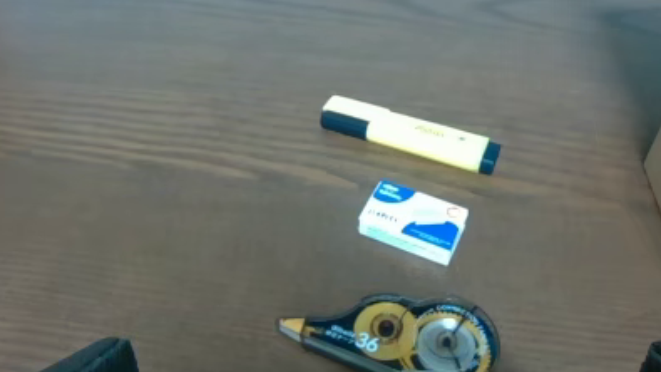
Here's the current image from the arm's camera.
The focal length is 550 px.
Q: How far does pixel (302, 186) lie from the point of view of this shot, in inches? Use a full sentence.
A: In camera coordinates, pixel (302, 186) has a depth of 13 inches.
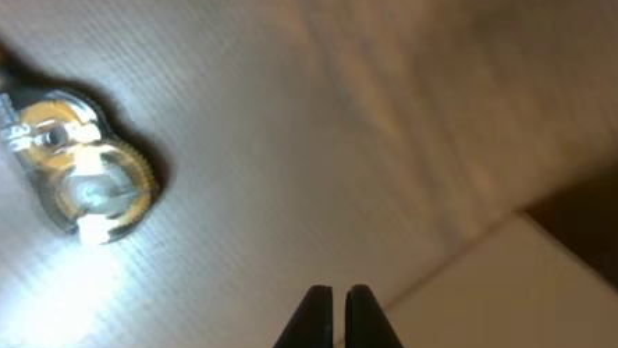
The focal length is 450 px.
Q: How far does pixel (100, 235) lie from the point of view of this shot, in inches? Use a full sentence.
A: In camera coordinates, pixel (100, 235) has a depth of 8 inches.
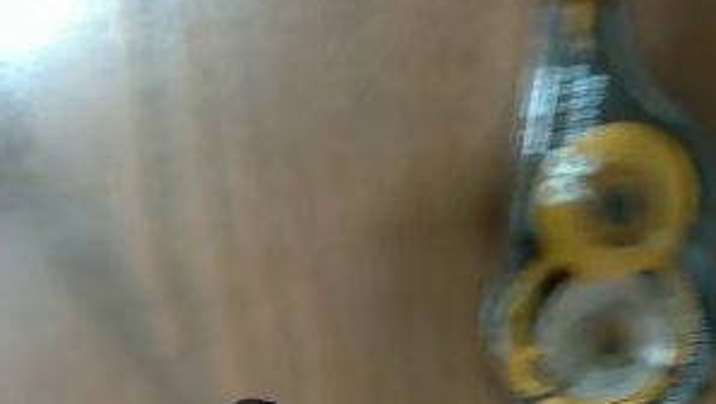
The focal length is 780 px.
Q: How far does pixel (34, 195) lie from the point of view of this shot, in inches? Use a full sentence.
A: In camera coordinates, pixel (34, 195) has a depth of 6 inches.
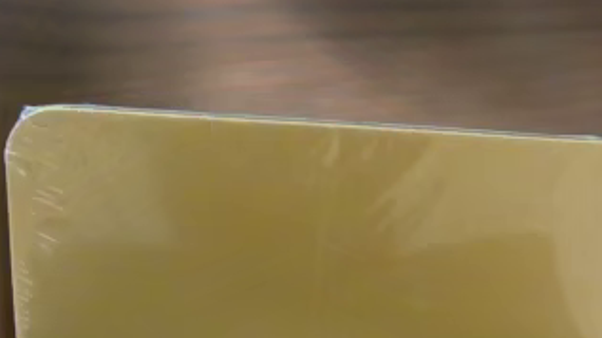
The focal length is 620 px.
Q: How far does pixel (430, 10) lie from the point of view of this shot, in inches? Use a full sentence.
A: In camera coordinates, pixel (430, 10) has a depth of 9 inches.
